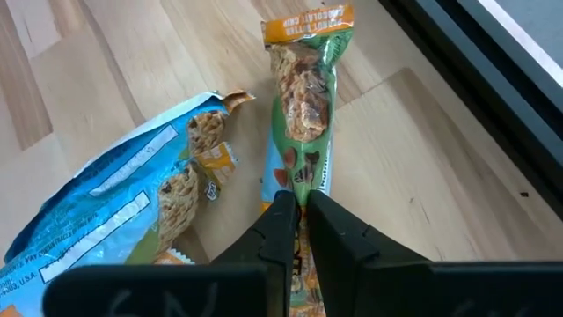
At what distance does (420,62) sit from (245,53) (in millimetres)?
85

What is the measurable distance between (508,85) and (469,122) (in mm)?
20

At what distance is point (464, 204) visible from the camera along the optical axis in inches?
4.63

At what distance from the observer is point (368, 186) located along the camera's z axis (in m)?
0.126

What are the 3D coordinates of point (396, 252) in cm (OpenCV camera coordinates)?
(2.6, 2.1, 6.3)

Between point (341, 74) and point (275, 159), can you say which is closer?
point (275, 159)

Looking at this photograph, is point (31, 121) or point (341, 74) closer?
point (341, 74)

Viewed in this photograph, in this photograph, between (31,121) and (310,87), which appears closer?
(310,87)

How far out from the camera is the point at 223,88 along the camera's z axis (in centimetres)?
14.7

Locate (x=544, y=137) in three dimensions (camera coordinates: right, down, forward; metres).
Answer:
(0.095, -0.007, 0.102)

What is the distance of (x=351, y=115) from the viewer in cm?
13.3

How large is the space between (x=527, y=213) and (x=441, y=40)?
78mm

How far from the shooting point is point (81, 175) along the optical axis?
0.376 feet

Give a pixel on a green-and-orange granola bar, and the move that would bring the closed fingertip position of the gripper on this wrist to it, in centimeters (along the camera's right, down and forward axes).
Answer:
[303, 97], offset (-0.2, -4.0, -0.2)

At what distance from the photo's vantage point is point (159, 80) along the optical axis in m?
0.154

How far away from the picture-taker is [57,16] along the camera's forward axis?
0.175m

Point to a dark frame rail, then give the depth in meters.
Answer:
(493, 97), 0.110 meters

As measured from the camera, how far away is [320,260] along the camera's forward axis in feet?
0.292

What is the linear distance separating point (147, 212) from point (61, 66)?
128 mm
